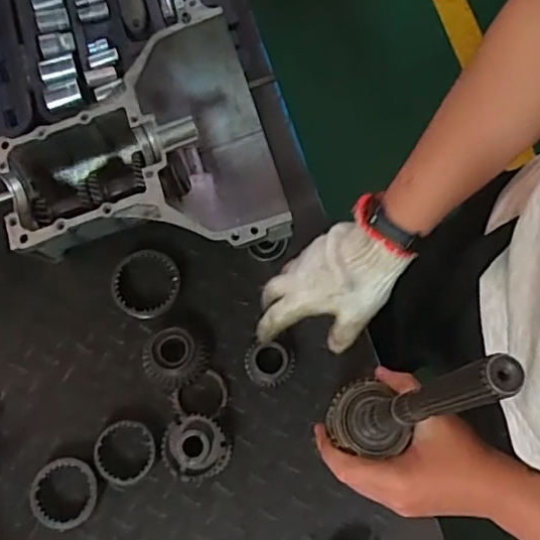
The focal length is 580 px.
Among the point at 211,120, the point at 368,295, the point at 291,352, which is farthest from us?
the point at 211,120

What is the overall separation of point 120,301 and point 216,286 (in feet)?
0.381

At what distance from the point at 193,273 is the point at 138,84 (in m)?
0.234

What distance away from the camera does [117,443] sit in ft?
2.129

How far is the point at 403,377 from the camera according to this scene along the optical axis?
0.467 meters

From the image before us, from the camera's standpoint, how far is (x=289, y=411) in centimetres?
67.3

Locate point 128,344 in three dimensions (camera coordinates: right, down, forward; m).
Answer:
(-0.165, 0.086, 0.684)

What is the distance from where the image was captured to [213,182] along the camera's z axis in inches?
29.31

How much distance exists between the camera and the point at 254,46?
0.770 metres

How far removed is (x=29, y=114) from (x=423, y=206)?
521 millimetres

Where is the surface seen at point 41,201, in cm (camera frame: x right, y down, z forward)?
(-26.8, -8.0, 68.8)

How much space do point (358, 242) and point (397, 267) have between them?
0.140ft

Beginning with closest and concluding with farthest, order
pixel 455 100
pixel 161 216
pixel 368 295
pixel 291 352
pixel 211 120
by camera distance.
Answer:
pixel 455 100
pixel 368 295
pixel 161 216
pixel 291 352
pixel 211 120

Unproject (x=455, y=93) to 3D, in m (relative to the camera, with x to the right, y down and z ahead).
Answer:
(0.141, -0.134, 0.440)

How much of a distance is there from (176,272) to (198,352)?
9.8 centimetres

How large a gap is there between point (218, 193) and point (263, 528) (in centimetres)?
39.3

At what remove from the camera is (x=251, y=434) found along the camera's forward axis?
664 mm

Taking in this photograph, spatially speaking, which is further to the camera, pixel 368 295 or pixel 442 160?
pixel 368 295

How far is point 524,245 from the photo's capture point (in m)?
0.377

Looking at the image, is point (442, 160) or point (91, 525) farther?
point (91, 525)

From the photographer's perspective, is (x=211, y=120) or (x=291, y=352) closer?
(x=291, y=352)

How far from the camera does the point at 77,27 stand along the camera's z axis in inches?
30.40

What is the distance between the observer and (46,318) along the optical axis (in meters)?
0.709
